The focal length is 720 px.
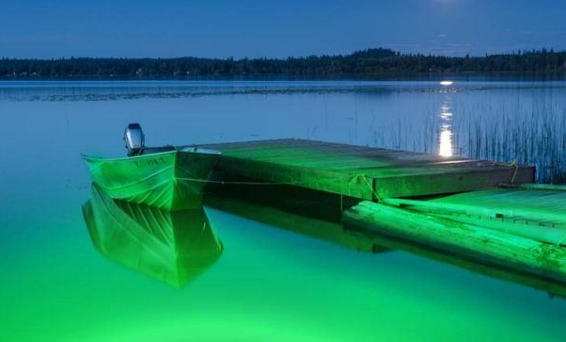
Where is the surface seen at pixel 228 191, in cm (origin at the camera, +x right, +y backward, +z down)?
(-85, -1147, 33)

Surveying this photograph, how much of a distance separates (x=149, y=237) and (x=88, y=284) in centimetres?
181

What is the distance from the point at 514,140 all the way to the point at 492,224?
708cm

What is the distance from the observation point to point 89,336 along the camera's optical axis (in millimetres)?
5456

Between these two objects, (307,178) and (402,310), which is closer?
(402,310)

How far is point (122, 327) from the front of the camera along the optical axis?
18.6ft

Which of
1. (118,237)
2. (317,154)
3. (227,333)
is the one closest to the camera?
(227,333)

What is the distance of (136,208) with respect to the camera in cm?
1017

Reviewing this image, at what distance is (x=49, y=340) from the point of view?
536cm

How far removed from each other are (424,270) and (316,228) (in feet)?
7.38

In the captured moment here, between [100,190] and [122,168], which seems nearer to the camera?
[122,168]

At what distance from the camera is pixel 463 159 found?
9256 mm

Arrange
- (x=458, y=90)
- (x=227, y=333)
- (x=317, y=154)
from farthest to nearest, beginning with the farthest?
(x=458, y=90) → (x=317, y=154) → (x=227, y=333)

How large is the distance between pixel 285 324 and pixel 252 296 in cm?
79

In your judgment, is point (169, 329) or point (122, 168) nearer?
point (169, 329)

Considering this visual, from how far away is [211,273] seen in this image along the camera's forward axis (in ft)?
23.3

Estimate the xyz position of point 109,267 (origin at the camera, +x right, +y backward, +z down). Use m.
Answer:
(-1.77, -7.48, 0.98)

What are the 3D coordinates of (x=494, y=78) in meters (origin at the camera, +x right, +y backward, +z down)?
(19.80, -67.41, -8.64)

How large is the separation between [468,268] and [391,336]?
1.61 metres

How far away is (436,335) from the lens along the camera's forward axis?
5225 mm

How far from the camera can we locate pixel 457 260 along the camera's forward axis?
6.74 meters

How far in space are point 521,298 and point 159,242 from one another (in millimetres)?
4253

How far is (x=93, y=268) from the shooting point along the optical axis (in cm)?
742
